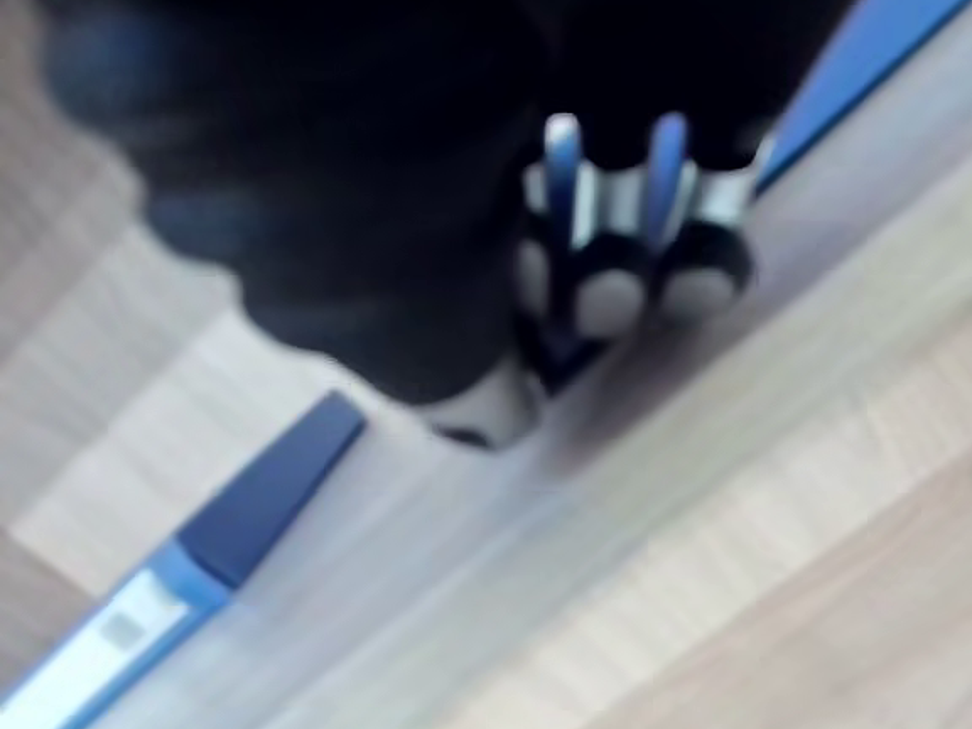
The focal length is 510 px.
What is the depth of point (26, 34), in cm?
32.5
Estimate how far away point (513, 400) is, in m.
0.097
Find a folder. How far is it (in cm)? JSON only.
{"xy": [253, 493], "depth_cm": 25.4}
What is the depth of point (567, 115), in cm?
9.6
